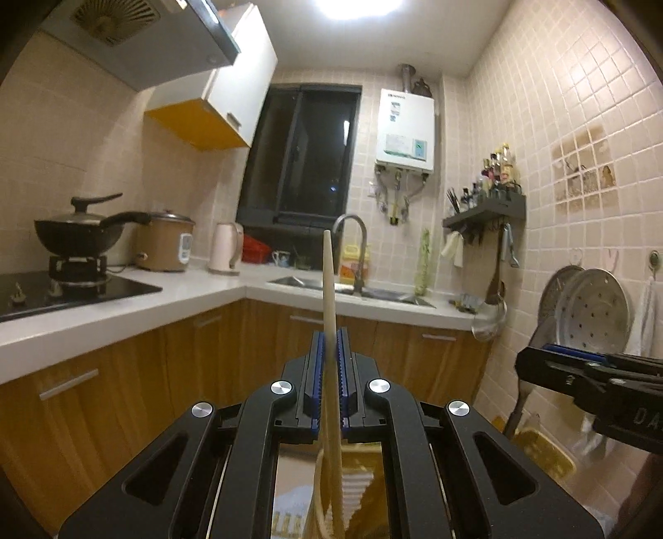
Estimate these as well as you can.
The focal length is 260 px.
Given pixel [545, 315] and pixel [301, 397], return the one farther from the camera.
Pixel [545, 315].
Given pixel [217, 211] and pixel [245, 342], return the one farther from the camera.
Pixel [217, 211].
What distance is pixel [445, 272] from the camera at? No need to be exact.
1.3 metres.
